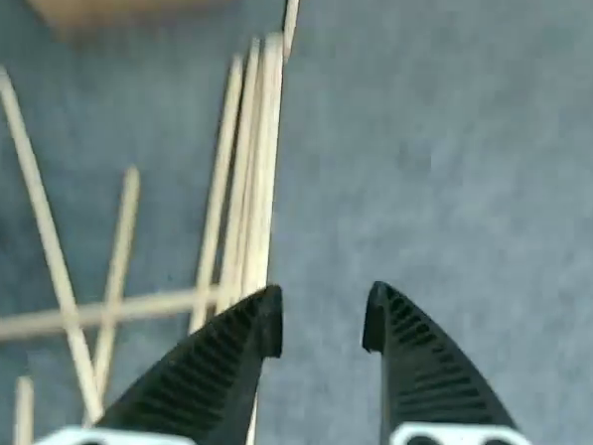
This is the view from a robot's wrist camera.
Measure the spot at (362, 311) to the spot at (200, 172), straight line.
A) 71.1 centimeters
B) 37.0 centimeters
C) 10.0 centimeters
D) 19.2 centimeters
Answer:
C
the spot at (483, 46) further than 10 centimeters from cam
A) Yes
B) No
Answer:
A
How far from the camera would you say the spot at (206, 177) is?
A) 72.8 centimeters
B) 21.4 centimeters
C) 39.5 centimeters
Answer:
B
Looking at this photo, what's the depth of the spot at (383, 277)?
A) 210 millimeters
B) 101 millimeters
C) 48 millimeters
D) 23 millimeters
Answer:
A
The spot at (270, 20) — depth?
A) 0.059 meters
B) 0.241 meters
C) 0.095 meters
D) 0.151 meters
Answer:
B
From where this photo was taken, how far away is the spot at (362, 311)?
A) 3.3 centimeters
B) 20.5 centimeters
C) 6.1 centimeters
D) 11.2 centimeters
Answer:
B
